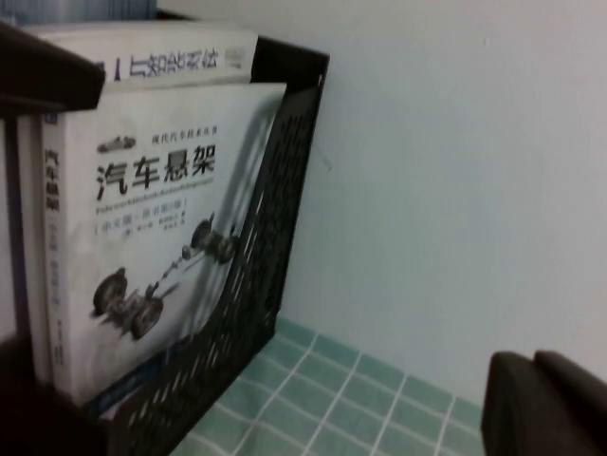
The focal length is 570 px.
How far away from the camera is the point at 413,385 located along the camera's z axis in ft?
1.95

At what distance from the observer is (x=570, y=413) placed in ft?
0.29

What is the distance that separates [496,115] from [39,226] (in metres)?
0.35

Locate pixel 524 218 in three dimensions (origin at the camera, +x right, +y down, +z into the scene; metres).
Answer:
(0.197, -0.014, 0.496)

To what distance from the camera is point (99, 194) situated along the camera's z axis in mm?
318

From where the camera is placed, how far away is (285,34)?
519 mm

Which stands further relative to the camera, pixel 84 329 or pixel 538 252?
pixel 538 252

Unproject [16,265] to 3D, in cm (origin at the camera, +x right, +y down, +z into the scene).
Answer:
(-15.9, 1.8, 32.9)

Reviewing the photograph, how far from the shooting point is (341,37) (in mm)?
500

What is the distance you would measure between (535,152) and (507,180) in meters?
0.03

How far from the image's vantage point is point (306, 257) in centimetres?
60.0

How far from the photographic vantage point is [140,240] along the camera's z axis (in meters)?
0.37

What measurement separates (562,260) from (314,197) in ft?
0.76

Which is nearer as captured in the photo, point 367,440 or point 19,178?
point 19,178

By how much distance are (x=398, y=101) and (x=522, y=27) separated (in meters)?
0.11

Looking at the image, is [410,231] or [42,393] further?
[410,231]

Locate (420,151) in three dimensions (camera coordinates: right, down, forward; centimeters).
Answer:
(11.0, -7.4, 50.8)

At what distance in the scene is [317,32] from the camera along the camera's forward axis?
0.51 meters

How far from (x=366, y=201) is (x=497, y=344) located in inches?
7.32

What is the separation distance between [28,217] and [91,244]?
35 mm

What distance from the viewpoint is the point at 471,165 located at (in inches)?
19.51
